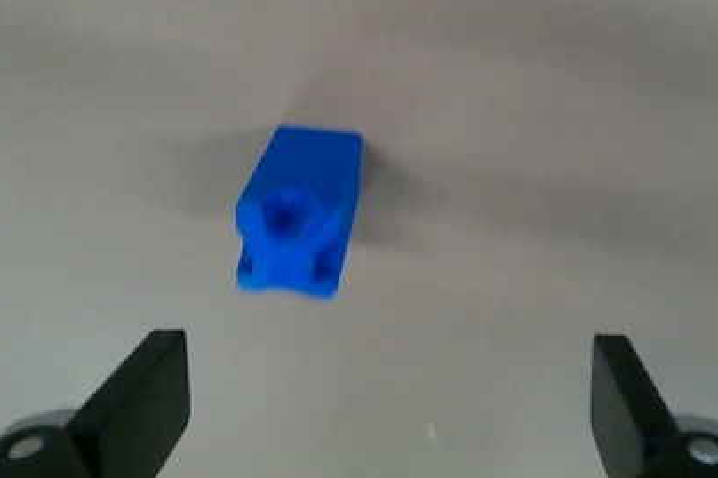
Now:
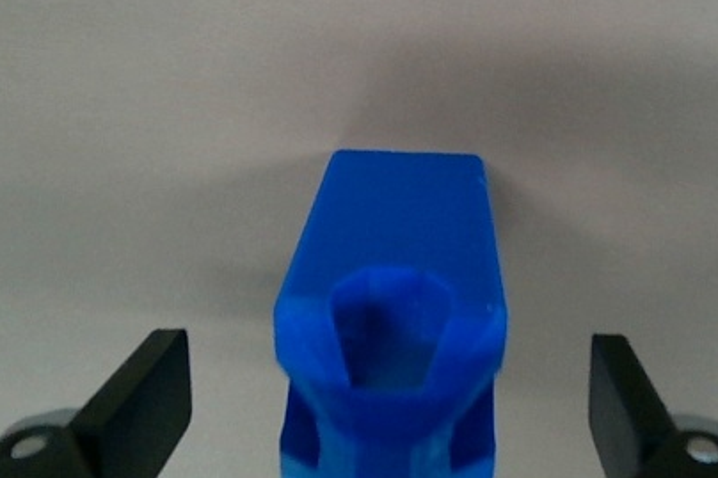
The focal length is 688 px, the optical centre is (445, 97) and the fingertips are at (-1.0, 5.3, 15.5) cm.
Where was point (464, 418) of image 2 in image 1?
[319, 256]
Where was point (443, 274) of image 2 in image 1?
[317, 194]
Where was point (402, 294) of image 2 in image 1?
[297, 203]
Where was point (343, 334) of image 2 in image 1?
[267, 218]
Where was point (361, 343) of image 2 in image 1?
[275, 223]
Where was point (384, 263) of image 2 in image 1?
[289, 190]
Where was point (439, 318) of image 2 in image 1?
[310, 214]
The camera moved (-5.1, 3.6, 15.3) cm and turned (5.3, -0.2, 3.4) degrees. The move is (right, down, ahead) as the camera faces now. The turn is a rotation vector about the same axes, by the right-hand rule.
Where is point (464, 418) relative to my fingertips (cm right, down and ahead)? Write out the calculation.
Match in image 1: (319, 256)
Lens distortion: small
Without the rotation = (319, 256) rotated by (-5.3, 0.2, -3.4) degrees = (330, 332)
Parallax in x = 330 − 464 = -134 px
Pixels from centre = 330 − 445 = -115 px
Depth = (focal length × move right − pixels from centre × move ahead) ÷ parallax = (688 × (-5.1) − (-115) × 15.3) ÷ (-134) = (-3508.8 − (-1759.5)) ÷ (-134) = -1749.3 ÷ (-134) = 13.1 cm
Right of the camera = (x − centre x) × depth ÷ focal length = (464 − 445) × 13.1 ÷ 688 = 0.4 cm
Down from the camera = (y − centre y) × depth ÷ focal length = (418 − 97) × 13.1 ÷ 688 = 6.1 cm
Offset = (right, down, depth) − fingertips = (0.4, 6.1, 13.1) − (-1.0, 5.3, 15.5) = (1.4, 0.8, -2.4) cm
Is that point where the fingertips would close? yes
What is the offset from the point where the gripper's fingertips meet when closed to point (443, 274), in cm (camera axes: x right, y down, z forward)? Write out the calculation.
Match in image 1: (317, 194)
Lens distortion: small
Without the rotation = (317, 194) rotated by (-5.3, 0.2, -3.4) degrees = (325, 267)
Parallax in x = 325 − 443 = -118 px
Pixels from centre = 325 − 445 = -120 px
Depth = (focal length × move right − pixels from centre × move ahead) ÷ parallax = (688 × (-5.1) − (-120) × 15.3) ÷ (-118) = (-3508.8 − (-1836)) ÷ (-118) = -1672.8 ÷ (-118) = 14.2 cm
Right of the camera = (x − centre x) × depth ÷ focal length = (443 − 445) × 14.2 ÷ 688 = 0.0 cm
Down from the camera = (y − centre y) × depth ÷ focal length = (274 − 97) × 14.2 ÷ 688 = 3.7 cm
Offset = (right, down, depth) − fingertips = (0.0, 3.7, 14.2) − (-1.0, 5.3, 15.5) = (1.0, -1.6, -1.3) cm
Is that point where the fingertips would close? maybe
